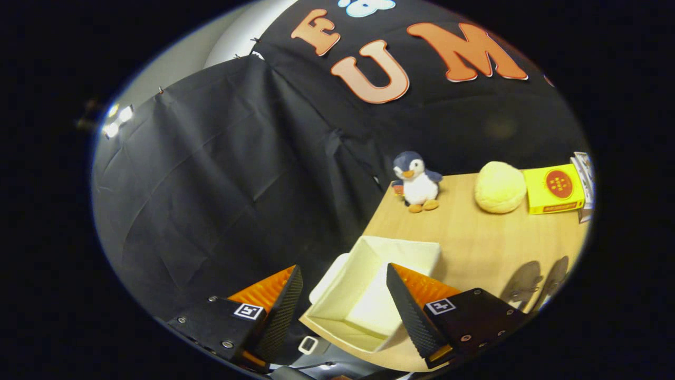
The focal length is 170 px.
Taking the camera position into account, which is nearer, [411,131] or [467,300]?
[467,300]

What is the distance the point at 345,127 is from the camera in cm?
91.6

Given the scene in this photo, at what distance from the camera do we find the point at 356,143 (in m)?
0.97

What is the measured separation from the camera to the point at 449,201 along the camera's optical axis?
1.716 ft

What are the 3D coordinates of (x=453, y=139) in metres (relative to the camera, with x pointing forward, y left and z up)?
(0.567, -0.452, 0.272)

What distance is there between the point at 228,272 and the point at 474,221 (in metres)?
0.97

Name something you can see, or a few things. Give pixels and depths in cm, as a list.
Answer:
- table [474, 237]: 36.1 cm

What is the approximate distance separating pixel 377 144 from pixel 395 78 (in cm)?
46.0

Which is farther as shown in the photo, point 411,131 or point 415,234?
point 411,131

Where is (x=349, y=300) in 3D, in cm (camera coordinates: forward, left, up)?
(35.5, -1.7, -28.9)

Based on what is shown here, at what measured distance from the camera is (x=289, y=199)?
2.695 ft

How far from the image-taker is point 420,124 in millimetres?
627

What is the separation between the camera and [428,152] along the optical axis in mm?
713

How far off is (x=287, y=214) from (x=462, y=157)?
2.810ft

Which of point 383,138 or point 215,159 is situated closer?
point 215,159

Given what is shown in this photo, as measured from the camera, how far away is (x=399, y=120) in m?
0.68

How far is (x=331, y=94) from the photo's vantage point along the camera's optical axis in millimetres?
761

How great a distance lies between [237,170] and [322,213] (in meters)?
0.51
